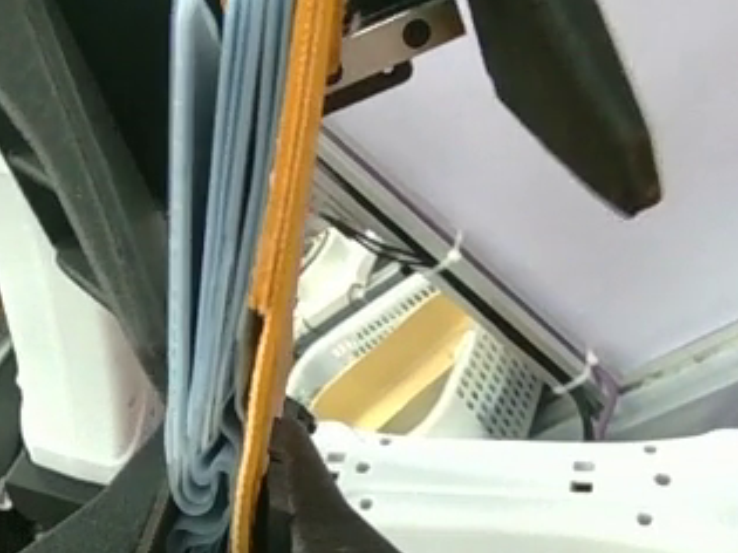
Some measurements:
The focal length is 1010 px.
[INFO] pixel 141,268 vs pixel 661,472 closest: pixel 141,268
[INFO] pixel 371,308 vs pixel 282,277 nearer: pixel 282,277
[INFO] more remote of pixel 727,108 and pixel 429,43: pixel 727,108
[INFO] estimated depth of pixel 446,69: 65.1cm
